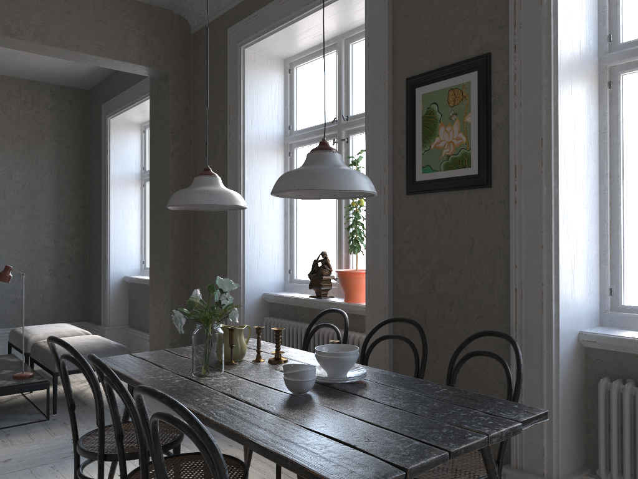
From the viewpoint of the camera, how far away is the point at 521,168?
2374mm

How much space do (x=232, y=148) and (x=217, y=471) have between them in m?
3.25

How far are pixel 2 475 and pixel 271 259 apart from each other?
7.11 ft

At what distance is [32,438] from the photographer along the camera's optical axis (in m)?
3.64

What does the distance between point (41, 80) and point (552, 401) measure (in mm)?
6930

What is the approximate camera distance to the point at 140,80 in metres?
5.82

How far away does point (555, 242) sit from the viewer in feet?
7.50

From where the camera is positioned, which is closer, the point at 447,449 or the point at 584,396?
the point at 447,449

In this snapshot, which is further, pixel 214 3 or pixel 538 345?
pixel 214 3

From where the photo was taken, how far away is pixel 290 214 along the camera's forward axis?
14.5ft

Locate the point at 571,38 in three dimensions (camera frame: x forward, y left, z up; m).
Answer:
(2.36, -0.98, 0.86)

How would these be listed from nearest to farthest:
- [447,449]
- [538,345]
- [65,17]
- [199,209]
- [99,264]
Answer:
[447,449], [538,345], [199,209], [65,17], [99,264]

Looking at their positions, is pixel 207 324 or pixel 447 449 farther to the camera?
pixel 207 324

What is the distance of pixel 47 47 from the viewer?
4.17m

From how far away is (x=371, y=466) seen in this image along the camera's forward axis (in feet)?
4.51

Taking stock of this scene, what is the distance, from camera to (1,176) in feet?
21.5

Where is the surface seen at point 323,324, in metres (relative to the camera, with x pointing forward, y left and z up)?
(3.13, 0.11, -0.48)

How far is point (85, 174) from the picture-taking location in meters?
7.17

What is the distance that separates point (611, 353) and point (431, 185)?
1.11m

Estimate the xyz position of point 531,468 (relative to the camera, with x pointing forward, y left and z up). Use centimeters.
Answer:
(233, -80, -97)

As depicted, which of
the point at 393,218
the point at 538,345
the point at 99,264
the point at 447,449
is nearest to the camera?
the point at 447,449

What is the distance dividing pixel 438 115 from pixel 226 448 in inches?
93.9

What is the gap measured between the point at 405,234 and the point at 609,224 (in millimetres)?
975
